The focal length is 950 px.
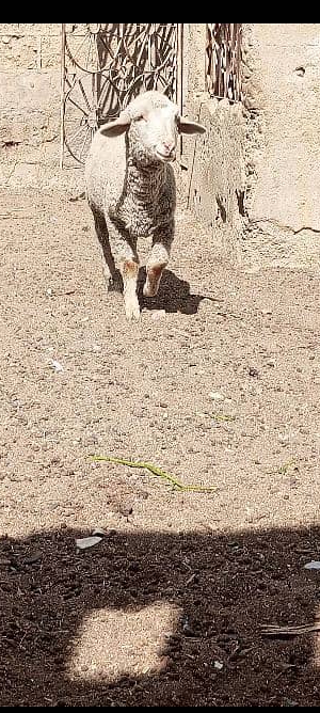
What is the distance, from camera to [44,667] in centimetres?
292

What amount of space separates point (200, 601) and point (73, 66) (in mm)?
9131

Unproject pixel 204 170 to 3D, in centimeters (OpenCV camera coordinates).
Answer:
(42, -177, 909)

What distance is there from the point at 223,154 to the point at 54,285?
6.85 ft

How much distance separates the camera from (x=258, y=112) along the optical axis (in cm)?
724

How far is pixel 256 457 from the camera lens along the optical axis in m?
4.44

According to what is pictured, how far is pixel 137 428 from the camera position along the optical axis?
472 cm

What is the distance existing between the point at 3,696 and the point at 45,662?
0.68 ft

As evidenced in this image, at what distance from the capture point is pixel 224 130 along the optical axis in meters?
8.15

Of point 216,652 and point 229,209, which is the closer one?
point 216,652

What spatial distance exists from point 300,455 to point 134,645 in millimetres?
1668

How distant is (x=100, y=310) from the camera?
6463mm

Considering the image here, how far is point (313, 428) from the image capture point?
476cm

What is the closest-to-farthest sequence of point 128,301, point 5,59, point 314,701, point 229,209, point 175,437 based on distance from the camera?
1. point 314,701
2. point 175,437
3. point 128,301
4. point 229,209
5. point 5,59

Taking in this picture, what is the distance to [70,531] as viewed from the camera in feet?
12.4

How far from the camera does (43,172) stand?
453 inches

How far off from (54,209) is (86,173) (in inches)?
134

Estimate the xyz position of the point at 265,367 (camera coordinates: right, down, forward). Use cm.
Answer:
(61, 6, 552)

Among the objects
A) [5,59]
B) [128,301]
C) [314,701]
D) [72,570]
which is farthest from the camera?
[5,59]

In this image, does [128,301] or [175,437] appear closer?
[175,437]

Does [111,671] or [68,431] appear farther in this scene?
[68,431]

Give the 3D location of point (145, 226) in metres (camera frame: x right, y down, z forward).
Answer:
(-0.09, -0.82, 6.05)

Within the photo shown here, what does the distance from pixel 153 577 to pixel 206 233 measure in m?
5.85
